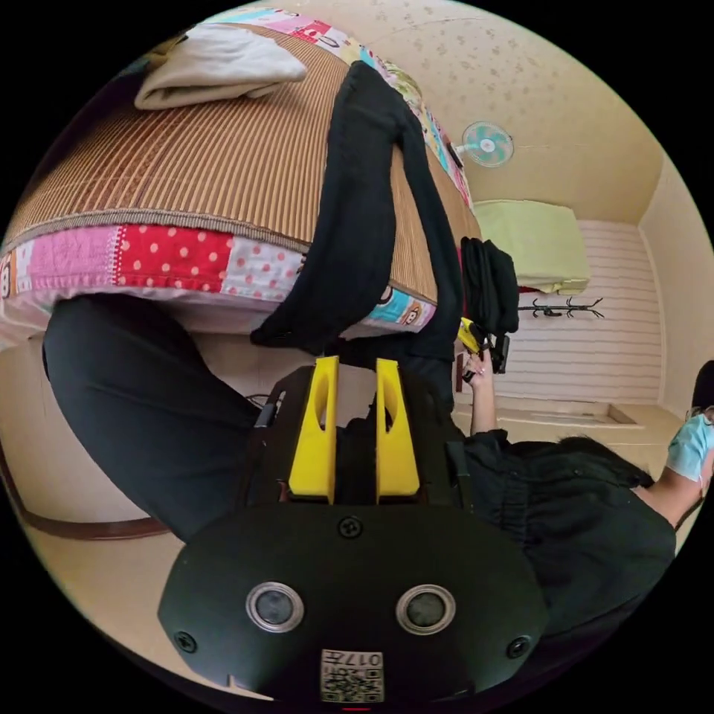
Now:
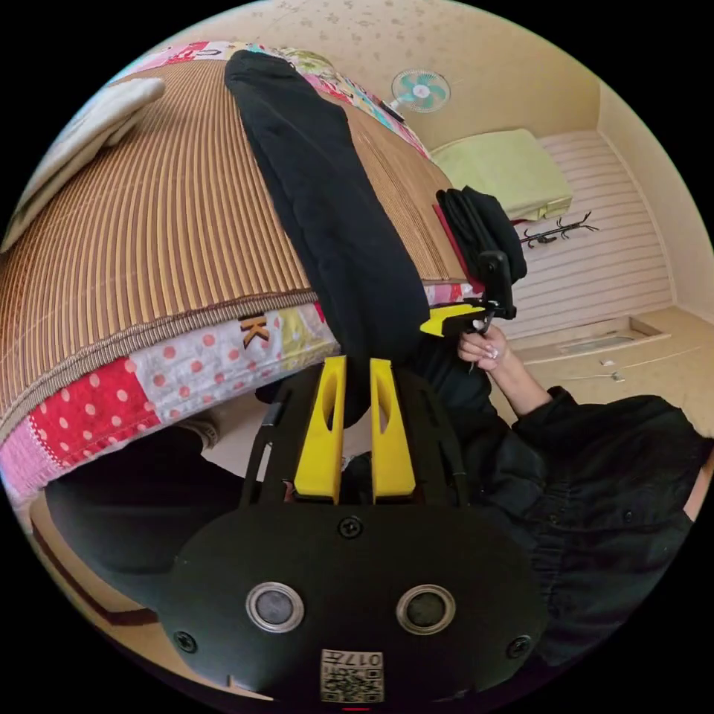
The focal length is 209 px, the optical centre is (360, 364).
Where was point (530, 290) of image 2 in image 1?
[523, 355]
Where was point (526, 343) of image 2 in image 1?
[505, 403]
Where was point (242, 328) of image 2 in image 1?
[302, 260]
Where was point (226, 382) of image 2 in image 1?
[274, 289]
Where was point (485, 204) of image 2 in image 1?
[498, 259]
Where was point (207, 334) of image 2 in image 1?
[282, 252]
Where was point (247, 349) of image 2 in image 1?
[296, 275]
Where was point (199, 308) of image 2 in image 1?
[286, 235]
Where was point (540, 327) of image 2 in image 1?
[522, 391]
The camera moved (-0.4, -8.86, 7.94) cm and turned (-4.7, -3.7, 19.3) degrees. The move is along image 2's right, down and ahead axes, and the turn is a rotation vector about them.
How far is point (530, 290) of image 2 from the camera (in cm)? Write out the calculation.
In image 1: (523, 355)
Lens distortion: too large to triangulate
Estimated depth ≈ 163.7 cm
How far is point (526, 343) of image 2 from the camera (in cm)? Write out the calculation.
In image 1: (505, 403)
Lens distortion: too large to triangulate
Estimated depth ≈ 186.3 cm
